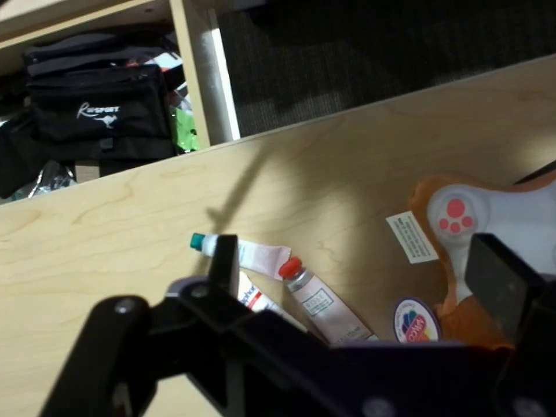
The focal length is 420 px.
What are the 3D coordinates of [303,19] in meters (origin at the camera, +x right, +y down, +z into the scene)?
(0.062, -0.470, 1.057)

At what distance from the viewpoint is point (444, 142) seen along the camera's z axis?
0.272 m

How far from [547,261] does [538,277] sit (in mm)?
105

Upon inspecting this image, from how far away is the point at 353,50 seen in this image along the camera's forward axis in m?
1.047

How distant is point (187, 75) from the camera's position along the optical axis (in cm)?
43.3

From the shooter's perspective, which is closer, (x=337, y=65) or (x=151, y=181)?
(x=151, y=181)

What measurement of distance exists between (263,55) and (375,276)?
0.918 meters

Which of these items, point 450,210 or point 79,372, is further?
point 450,210

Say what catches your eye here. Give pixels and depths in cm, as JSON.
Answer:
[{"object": "black pouch", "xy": [100, 110], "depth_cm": 48.9}, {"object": "open drawer", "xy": [189, 75], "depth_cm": 43.3}]

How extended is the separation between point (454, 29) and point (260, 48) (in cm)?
46.8

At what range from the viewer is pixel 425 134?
0.274 metres

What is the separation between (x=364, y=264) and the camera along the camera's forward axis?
11.36 inches

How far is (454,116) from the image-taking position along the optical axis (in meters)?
0.270

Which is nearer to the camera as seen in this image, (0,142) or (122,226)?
(122,226)

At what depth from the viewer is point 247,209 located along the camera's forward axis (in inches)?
11.86

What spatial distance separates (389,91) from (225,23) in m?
0.451

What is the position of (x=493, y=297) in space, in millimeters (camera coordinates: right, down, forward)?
(72, 30, 143)

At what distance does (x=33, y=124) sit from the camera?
54.0 centimetres
